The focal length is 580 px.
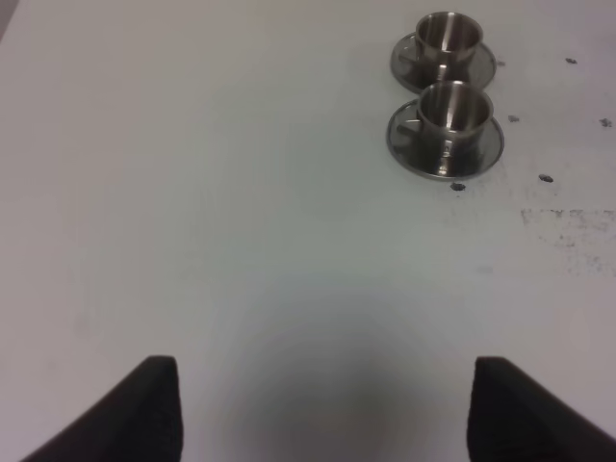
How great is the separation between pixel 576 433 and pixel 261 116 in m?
0.44

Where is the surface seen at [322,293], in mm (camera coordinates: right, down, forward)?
(7, 40, 399)

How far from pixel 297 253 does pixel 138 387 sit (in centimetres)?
31.7

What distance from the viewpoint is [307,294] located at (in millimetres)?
399

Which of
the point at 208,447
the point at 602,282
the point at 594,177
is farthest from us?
the point at 594,177

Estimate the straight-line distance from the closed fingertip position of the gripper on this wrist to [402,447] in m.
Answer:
0.24

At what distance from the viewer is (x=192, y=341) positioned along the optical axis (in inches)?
14.89

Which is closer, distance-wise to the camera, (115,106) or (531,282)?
(531,282)

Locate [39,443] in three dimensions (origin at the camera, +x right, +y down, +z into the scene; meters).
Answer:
(-0.159, 0.121, 0.343)

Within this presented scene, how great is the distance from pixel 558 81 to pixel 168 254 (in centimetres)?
37.0

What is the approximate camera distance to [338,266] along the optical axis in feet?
1.35

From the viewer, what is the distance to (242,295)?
0.40 metres

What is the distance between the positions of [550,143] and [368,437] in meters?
0.28

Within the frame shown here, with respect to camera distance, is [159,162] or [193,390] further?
[159,162]

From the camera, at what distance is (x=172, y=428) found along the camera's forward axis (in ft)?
0.31

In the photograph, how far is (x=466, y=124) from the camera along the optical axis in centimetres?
46.0

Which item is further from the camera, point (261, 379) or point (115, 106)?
point (115, 106)

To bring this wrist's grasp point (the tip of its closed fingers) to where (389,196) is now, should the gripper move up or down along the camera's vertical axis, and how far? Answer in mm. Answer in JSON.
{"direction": "up", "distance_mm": 59}

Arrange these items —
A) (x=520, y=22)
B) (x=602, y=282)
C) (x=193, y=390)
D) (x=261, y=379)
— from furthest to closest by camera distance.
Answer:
(x=520, y=22) > (x=602, y=282) > (x=261, y=379) > (x=193, y=390)

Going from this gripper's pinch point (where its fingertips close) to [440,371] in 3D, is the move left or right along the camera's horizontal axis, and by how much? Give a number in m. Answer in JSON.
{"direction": "right", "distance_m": 0.076}

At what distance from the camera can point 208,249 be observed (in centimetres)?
41.9

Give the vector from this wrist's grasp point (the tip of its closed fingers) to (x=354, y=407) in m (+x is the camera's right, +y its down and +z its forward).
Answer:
(0.022, 0.074, 0.230)

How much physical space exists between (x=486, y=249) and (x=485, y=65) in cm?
19.5

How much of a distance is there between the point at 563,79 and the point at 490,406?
0.50 m

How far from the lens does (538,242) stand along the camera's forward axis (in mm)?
422

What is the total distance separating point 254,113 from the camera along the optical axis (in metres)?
0.50

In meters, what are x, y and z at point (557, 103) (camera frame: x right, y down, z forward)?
(0.210, -0.113, 0.507)
